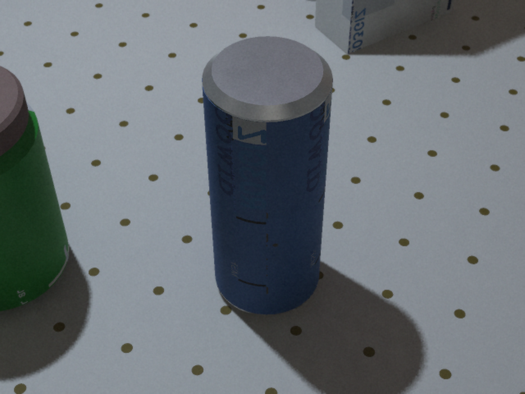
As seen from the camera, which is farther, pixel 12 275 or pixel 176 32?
pixel 176 32

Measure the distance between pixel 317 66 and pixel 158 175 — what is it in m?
0.17

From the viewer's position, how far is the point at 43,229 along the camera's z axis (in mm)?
404

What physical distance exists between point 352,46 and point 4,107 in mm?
273

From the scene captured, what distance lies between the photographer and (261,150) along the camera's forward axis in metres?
0.34

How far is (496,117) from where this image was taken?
52.7 cm

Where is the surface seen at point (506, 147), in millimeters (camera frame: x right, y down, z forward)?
(145, -29, 508)

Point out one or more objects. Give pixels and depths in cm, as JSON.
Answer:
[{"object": "can", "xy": [267, 170], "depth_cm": 34.7}]

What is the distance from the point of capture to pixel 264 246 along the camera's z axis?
0.38 meters

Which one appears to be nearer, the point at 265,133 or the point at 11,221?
the point at 265,133

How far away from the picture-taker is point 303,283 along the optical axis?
0.41 m

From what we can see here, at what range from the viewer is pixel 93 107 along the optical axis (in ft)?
1.75

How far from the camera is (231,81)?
13.30 inches

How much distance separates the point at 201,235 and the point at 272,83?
14.4cm

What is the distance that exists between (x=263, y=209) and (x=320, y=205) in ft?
0.11

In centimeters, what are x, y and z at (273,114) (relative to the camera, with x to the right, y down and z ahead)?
(0.4, -3.2, 32.8)

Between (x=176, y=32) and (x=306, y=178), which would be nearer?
(x=306, y=178)

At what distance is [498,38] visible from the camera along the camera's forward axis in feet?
1.91
